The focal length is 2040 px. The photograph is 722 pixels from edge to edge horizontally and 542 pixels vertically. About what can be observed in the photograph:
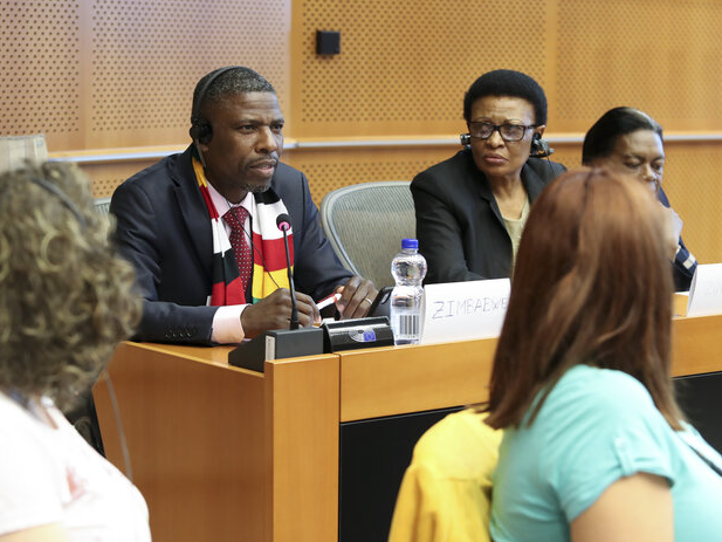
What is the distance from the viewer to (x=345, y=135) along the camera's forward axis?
29.1 ft

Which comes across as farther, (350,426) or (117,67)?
(117,67)

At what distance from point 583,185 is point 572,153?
302 inches

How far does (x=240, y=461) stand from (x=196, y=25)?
14.8 feet

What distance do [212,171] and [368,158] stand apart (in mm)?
4141

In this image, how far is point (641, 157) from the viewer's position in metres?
5.51

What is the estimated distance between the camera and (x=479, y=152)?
5536mm

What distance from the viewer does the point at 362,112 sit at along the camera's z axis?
29.2 ft

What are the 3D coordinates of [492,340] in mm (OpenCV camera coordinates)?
(257, 135, 4004)

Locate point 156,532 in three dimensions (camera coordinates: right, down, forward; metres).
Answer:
(-0.42, 0.53, 4.16)

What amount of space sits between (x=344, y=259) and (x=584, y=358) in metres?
3.52

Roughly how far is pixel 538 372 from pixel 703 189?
845 centimetres

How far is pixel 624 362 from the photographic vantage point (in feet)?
7.36

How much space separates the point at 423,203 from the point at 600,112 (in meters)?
4.53

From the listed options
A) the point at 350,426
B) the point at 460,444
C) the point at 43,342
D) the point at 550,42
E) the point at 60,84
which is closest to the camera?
the point at 43,342

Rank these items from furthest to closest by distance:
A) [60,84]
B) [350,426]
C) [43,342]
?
1. [60,84]
2. [350,426]
3. [43,342]

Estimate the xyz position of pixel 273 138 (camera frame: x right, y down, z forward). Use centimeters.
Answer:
(-21, -32, 487)

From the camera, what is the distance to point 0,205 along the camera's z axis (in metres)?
1.98

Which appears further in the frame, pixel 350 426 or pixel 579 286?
pixel 350 426

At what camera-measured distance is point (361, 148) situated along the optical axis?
894cm

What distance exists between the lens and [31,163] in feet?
7.16

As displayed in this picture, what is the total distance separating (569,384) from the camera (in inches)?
85.9

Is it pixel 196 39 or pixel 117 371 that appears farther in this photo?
pixel 196 39
